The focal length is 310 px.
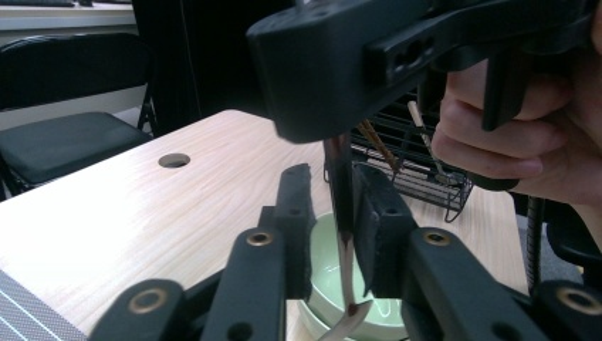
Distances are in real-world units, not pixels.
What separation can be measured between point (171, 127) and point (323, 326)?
1504 mm

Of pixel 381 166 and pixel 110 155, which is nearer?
pixel 381 166

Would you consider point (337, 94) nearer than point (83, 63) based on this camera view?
Yes

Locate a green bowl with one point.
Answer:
(323, 283)

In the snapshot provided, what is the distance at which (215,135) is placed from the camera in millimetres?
599

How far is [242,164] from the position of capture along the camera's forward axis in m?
0.515

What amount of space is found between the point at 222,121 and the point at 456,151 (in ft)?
1.849

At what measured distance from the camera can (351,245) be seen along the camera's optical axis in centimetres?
10.0

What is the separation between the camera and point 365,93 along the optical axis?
0.221 ft

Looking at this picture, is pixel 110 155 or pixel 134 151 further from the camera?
pixel 110 155

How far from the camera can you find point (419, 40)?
0.225ft

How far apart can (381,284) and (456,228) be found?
405 millimetres

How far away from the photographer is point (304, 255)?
3.05 inches

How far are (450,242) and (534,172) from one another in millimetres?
123

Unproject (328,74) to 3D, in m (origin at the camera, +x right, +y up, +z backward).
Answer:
(0.006, 0.019, -0.060)

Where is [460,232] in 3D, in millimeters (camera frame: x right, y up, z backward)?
(222, -87, -423)

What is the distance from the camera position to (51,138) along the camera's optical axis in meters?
0.957

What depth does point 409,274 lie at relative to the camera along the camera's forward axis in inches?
2.85
